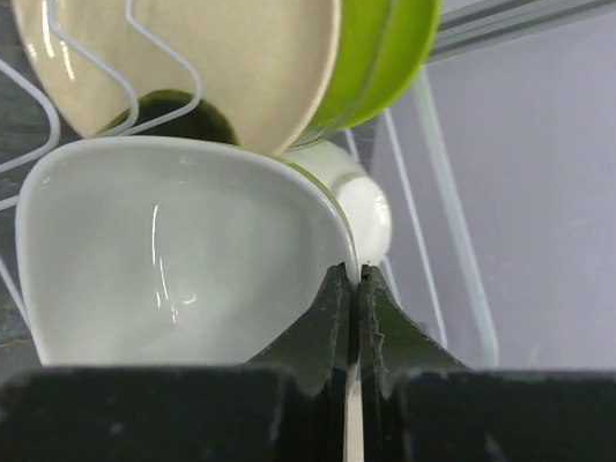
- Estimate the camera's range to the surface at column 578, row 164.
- Approximately 36 cm
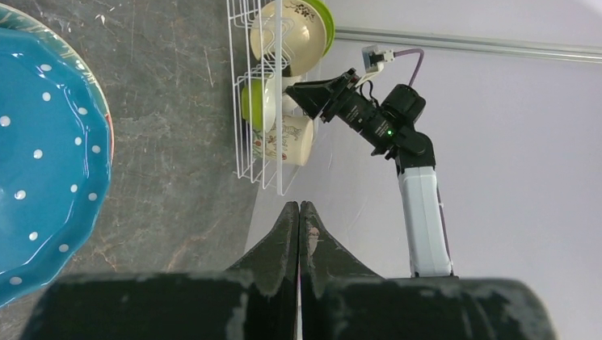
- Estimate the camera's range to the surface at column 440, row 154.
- Approximately 86 cm
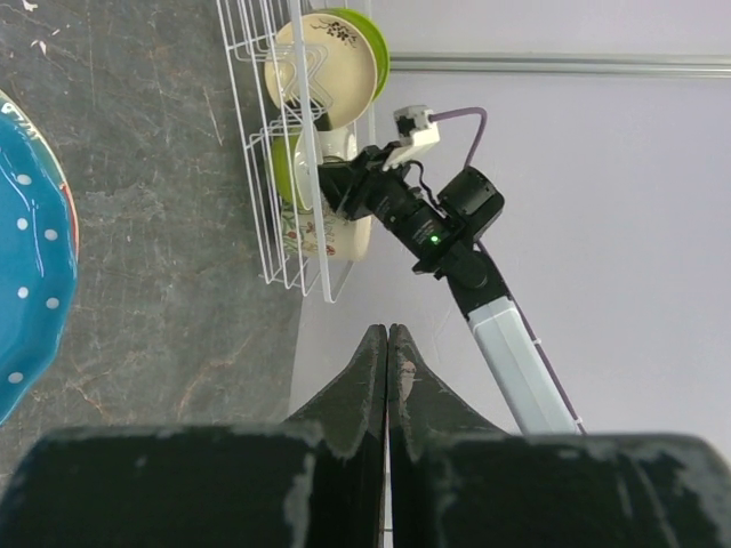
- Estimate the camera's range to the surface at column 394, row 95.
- Approximately 98 cm
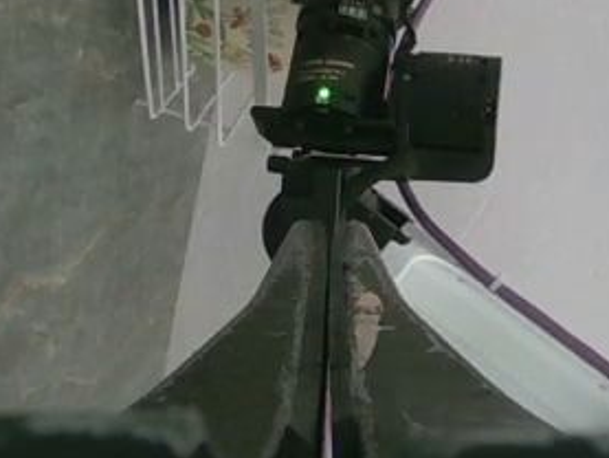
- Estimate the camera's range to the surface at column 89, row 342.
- Approximately 72 cm
